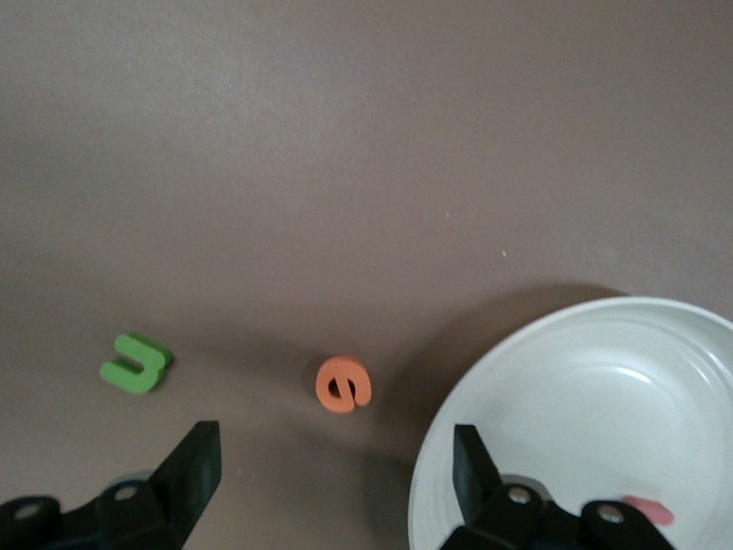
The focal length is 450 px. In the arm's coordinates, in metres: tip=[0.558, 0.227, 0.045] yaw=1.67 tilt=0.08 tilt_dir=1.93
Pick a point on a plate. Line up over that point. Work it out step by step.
Plate: pixel (601, 401)
Where the gripper would land: (338, 395)
Offset right in the image ≈ 0.131 m
Offset up in the image ≈ -0.009 m
Image right, in the arm's axes = (cos(yaw), sin(yaw)) = (cos(1.67), sin(1.67)) = (-0.099, 0.995)
Image up, in the arm's axes = (-sin(yaw), cos(yaw)) = (-0.995, -0.099)
Move = offset right × image right + offset up × image up = 0.131 × (-0.099, 0.995) + (-0.009) × (-0.995, -0.099) = (-0.004, 0.131) m
Target = tip + move = (0.558, 0.227) + (-0.004, 0.131) = (0.554, 0.358) m
Distance to move = √((-0.004)² + 0.131²) = 0.131 m
Already lined up (within 0.02 m)? 0.131 ≥ 0.02, so no
